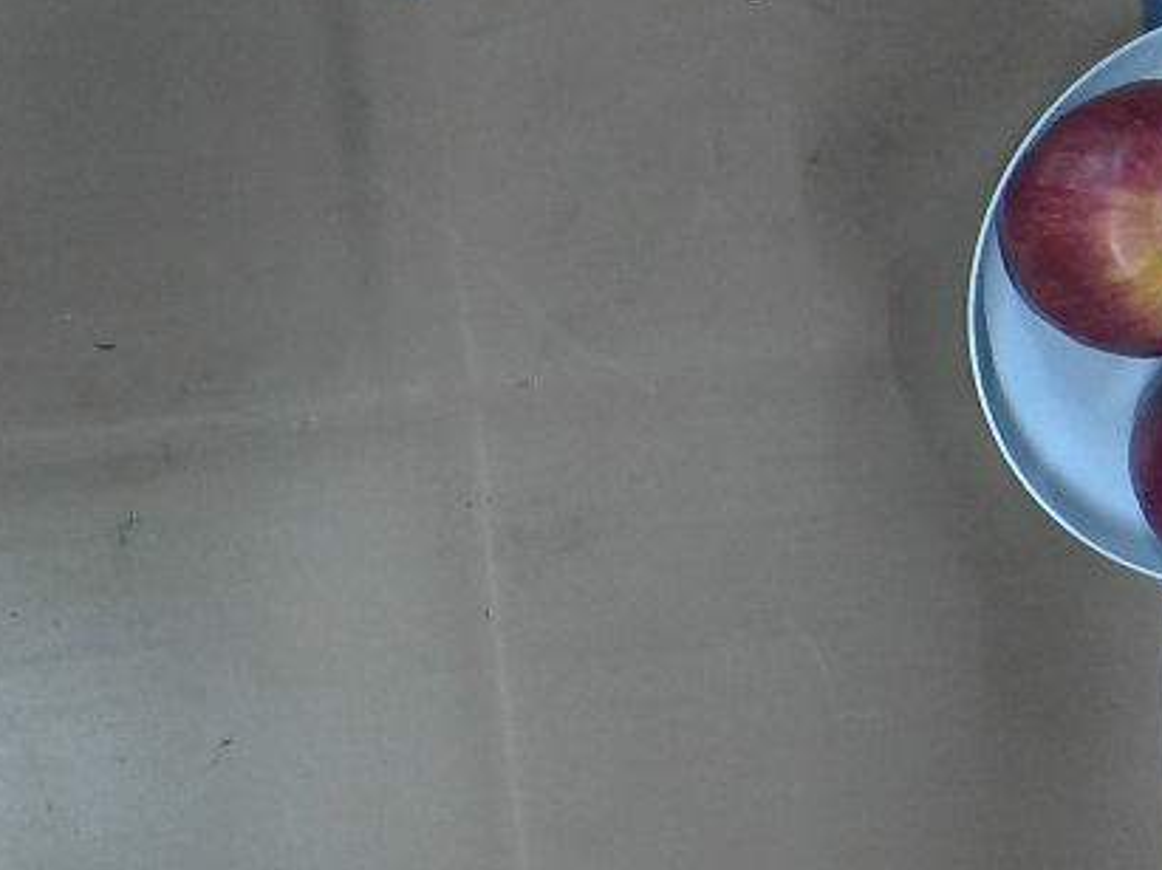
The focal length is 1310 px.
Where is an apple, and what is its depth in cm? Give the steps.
Pixel: (1143, 224)
Edge pixels: (1145, 80), (1145, 354)
Span in pixels = 354 - 80 = 274 px
Real span ≈ 7.8 cm
Depth = focal length · real span / span in pixels = 1310 · 7.8 / 274 = 37.3 cm
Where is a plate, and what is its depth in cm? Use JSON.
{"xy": [1055, 396], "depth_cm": 42.1}
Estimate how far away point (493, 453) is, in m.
0.43
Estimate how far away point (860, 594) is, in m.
0.44
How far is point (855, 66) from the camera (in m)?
0.42
